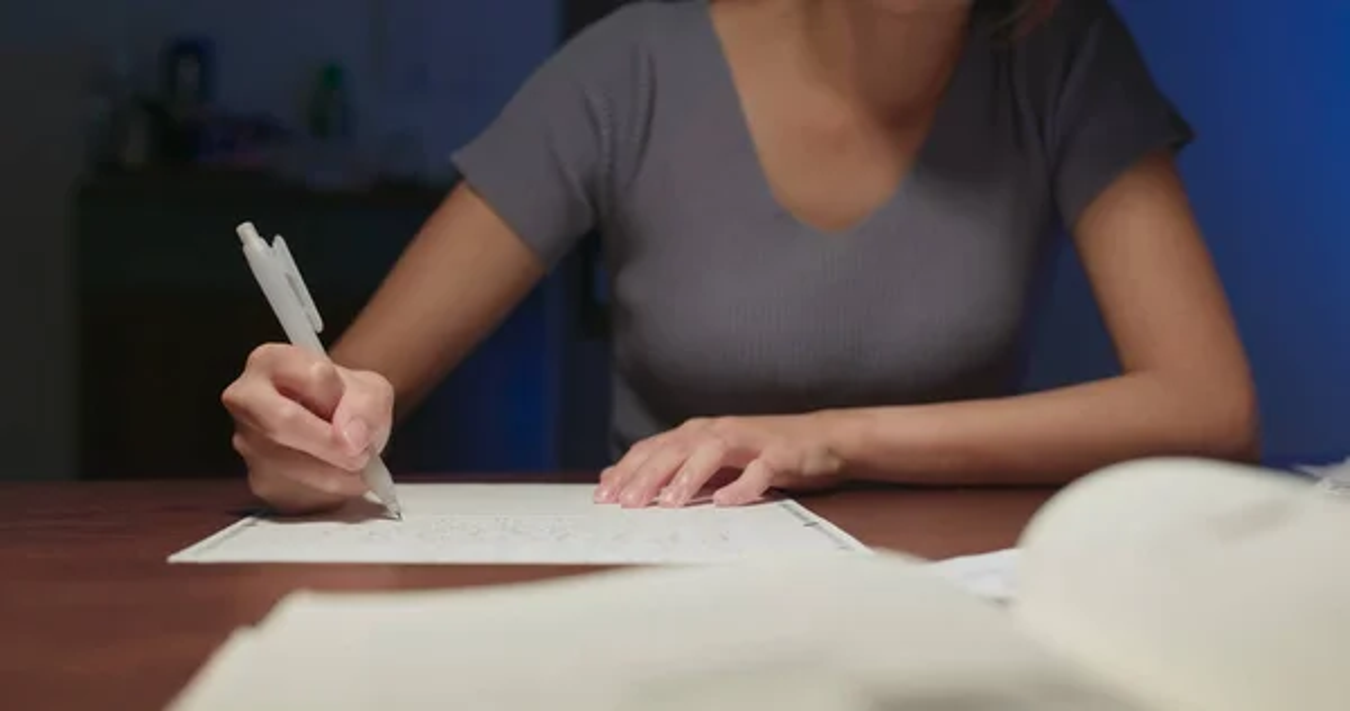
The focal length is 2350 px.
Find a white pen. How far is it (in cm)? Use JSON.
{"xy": [302, 327], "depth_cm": 93.8}
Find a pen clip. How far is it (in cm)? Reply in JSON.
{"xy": [298, 284], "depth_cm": 93.9}
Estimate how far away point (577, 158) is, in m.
1.25
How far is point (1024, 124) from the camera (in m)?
1.25
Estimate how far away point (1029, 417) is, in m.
1.09
